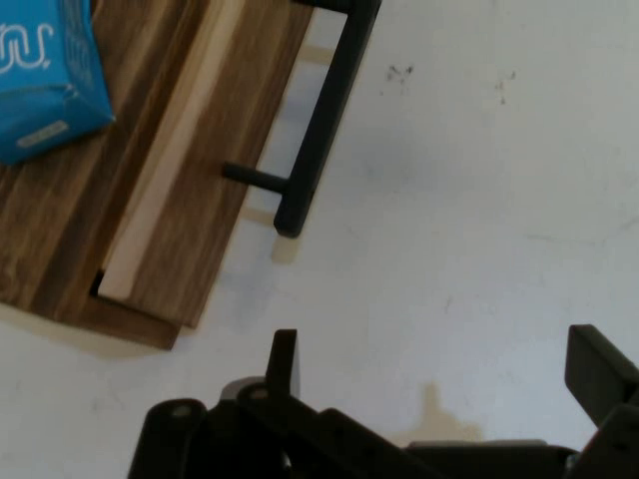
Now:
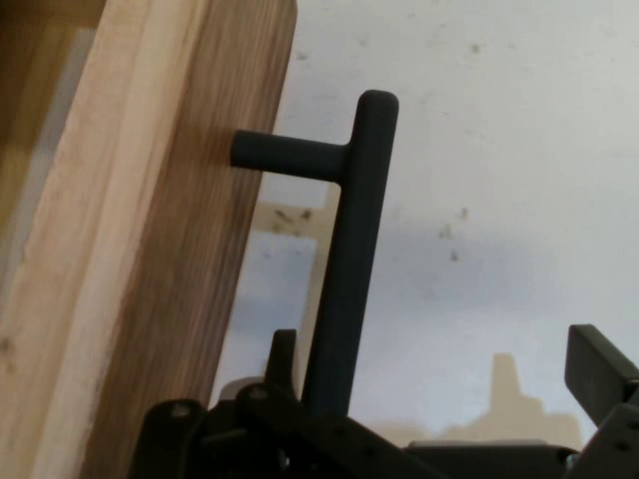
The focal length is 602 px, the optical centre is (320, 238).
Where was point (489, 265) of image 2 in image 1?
[525, 109]
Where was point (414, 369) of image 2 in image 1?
[467, 166]
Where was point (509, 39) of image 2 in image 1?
out of view
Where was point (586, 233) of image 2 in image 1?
[591, 94]
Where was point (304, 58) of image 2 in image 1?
out of view
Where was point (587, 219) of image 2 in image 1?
[593, 85]
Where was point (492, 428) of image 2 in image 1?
[511, 201]
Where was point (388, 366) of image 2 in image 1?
[451, 163]
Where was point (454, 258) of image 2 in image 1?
[503, 103]
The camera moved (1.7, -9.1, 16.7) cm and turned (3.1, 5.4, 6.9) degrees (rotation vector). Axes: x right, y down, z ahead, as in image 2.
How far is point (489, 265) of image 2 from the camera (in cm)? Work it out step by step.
Match in image 1: (525, 109)
Lens distortion: small
With the camera's turn undone = (525, 109) rotated by (-3.1, -5.4, -6.9) degrees = (448, 126)
Parallax in y = 126 - 265 = -139 px
Pixels from centre = 126 - 238 = -112 px
Depth = (focal length × move down - pixels from centre × move ahead) / parallax = (602 × (-9.1) - (-112) × 16.7) / (-139) = (-5478.2 - (-1870.4)) / (-139) = -3607.8 / (-139) = 26.0 cm
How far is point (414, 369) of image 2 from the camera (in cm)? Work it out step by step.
Match in image 1: (467, 166)
Lens distortion: small
With the camera's turn undone = (467, 166) rotated by (-3.1, -5.4, -6.9) degrees = (400, 186)
Parallax in y = 186 - 369 = -183 px
Pixels from centre = 186 - 238 = -52 px
Depth = (focal length × move down - pixels from centre × move ahead) / parallax = (602 × (-9.1) - (-52) × 16.7) / (-183) = (-5478.2 - (-868.4)) / (-183) = -4609.8 / (-183) = 25.2 cm
